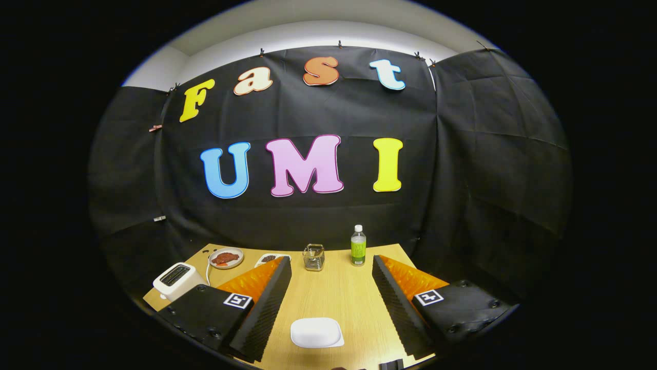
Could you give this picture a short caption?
A gripper's fisheye view of a tabletop beneath colourful "Fast UMI" letters.
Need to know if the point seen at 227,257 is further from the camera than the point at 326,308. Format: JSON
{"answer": true}
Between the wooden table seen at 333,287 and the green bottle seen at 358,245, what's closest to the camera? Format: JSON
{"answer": "wooden table"}
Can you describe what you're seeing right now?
I see a light wooden table with a few small items on it between my two gripper fingers, in front of a black curtain with big colourful letters reading "Fast UMI".
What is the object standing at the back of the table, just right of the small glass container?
It's a clear bottle with a green label and a white cap.
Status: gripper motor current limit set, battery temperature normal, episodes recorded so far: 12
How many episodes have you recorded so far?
12 episodes.
